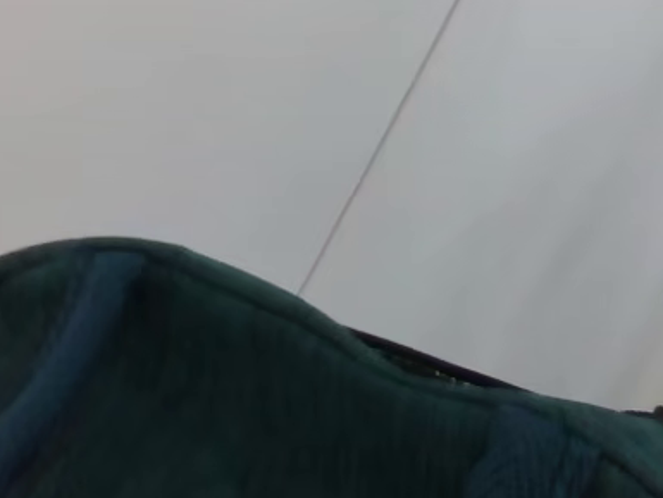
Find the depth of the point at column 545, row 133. 80.0 centimeters
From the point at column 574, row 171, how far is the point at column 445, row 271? 16.7 centimeters
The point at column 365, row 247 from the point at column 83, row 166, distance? 23.4 centimeters
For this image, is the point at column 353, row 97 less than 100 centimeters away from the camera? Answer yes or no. yes
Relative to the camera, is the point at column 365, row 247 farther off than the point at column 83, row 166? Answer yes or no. yes
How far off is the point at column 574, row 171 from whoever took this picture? 86.0 centimeters
